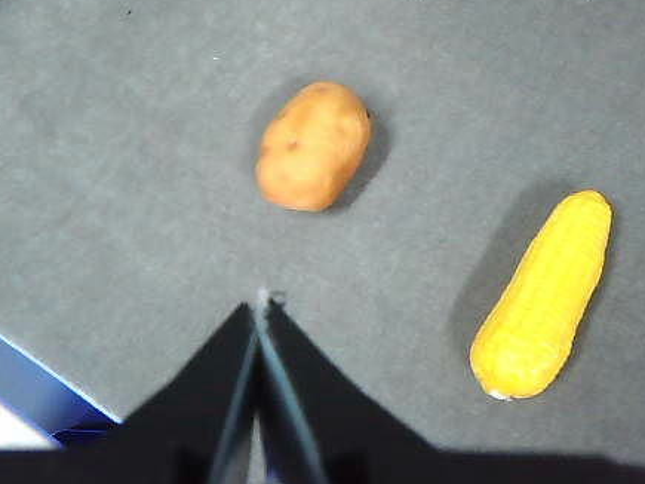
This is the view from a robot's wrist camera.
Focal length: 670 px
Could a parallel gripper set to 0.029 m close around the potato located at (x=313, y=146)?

no

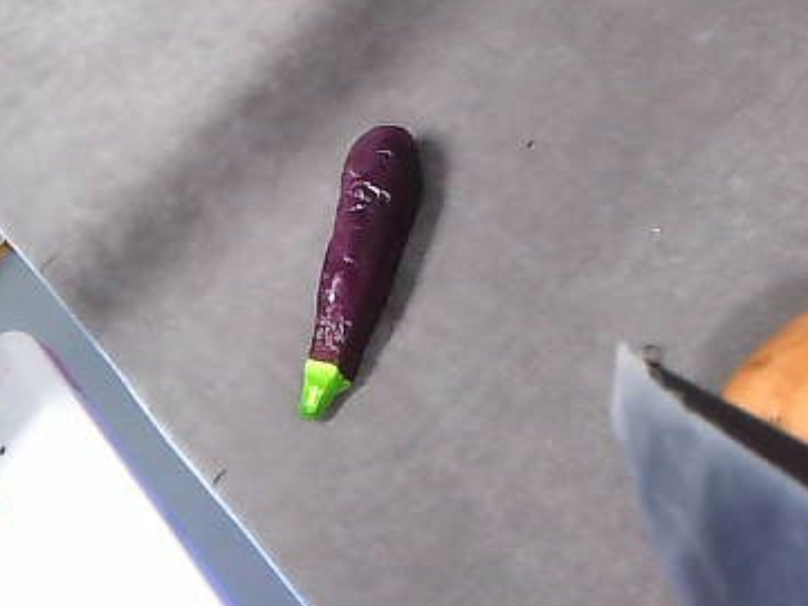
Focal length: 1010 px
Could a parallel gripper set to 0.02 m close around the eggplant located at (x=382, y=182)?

no

